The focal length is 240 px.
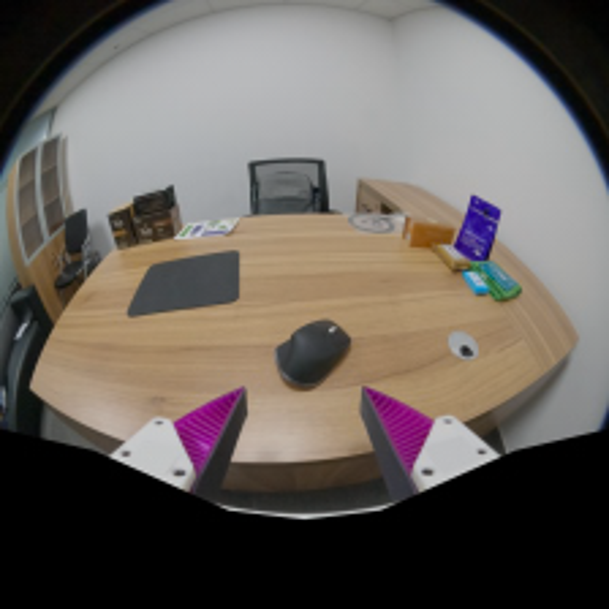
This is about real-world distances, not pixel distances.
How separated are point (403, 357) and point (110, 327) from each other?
0.558 meters

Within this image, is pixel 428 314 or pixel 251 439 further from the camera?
pixel 428 314

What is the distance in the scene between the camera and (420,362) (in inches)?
13.04

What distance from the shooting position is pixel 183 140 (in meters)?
1.367

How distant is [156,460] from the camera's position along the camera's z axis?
62mm

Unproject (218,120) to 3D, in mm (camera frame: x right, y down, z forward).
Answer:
(-663, -1407, 1325)

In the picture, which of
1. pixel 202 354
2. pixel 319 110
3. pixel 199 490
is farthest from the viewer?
pixel 319 110

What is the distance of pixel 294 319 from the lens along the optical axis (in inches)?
15.86

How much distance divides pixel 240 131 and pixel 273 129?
0.253 metres

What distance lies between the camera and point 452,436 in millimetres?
80

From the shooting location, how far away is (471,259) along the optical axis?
592 millimetres

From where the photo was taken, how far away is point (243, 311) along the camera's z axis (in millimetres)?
416

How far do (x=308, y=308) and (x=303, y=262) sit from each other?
6.27 inches

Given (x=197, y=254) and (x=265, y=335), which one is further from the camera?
(x=197, y=254)

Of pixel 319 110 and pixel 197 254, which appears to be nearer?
pixel 197 254

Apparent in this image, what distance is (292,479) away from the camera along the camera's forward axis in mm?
382

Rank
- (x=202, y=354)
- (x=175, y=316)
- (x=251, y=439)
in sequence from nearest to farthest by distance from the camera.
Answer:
(x=251, y=439)
(x=202, y=354)
(x=175, y=316)

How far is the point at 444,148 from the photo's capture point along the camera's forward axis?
3.375ft

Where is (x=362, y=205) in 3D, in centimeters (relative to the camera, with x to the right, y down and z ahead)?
(37.0, -62.6, 139.8)

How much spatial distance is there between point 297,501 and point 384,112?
2.497 metres

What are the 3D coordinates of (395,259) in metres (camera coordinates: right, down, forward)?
(0.231, -0.112, 0.569)

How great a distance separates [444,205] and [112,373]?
153.1 cm

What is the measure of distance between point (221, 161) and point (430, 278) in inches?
69.95
